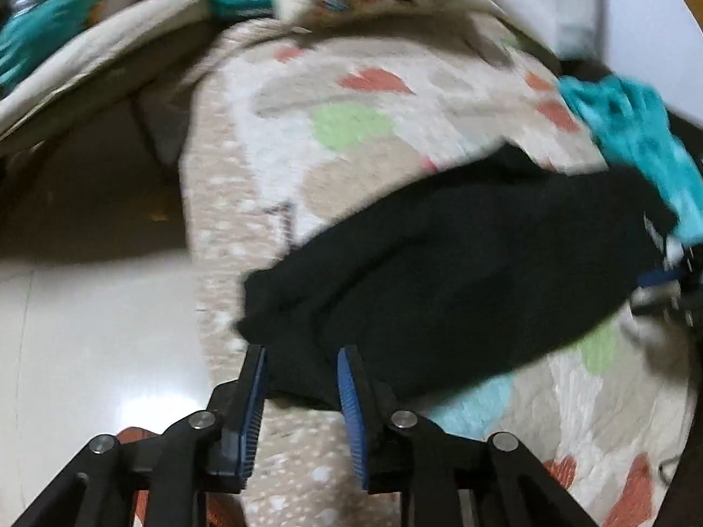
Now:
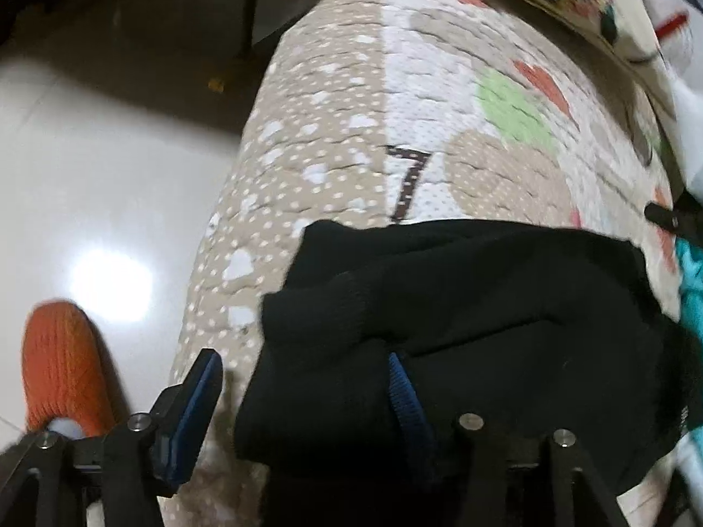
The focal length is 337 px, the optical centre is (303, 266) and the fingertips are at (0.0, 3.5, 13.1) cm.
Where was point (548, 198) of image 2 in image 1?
[392, 167]
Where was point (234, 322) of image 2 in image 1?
[232, 349]
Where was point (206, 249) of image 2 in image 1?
[202, 323]
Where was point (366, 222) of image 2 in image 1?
[272, 260]
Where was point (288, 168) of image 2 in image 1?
[222, 254]
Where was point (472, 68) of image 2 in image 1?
[305, 115]
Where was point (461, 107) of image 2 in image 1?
[303, 154]
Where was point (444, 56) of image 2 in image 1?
[281, 121]
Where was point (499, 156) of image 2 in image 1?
[340, 168]
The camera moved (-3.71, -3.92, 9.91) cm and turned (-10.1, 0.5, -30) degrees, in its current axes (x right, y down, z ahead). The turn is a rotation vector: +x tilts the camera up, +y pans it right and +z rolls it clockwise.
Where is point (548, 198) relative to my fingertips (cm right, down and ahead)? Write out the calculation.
Match in image 1: (392, 167)
Lens distortion: too large to triangulate
Depth by eye ≈ 17.6 cm
Right of the camera ≈ 16.2 cm
Down from the camera ≈ -4.5 cm
Offset = (right, down, depth) − fingertips = (16.2, -4.5, 17.6) − (0.0, 3.5, 13.1) = (16.2, -8.0, 4.5) cm
Between the fingers? no
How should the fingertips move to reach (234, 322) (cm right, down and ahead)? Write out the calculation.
Match in image 1: (232, 349)
Lens distortion: small
Without the rotation = (232, 349) rotated by (10.1, -0.5, 30) degrees = (214, 245)
Disparity in y = 245 − 322 = -77 px
Pixels from centre = 245 − 266 = -21 px
Depth = (focal length × move down − pixels from centre × move ahead) ÷ disparity = (337 × (-3.92) − (-21) × 9.91) ÷ (-77) = (-1321.04 − (-208.11)) ÷ (-77) = -1112.93 ÷ (-77) = 14.5 cm
Right of the camera = (x − centre x) × depth ÷ focal length = (234 − 303) × 14.5 ÷ 337 = -3.0 cm
Down from the camera = (y − centre y) × depth ÷ focal length = (322 − 266) × 14.5 ÷ 337 = 2.4 cm
Offset = (right, down, depth) − fingertips = (-3.0, 2.4, 14.5) − (0.0, 3.5, 13.1) = (-3.0, -1.1, 1.4) cm
Between the fingers? no
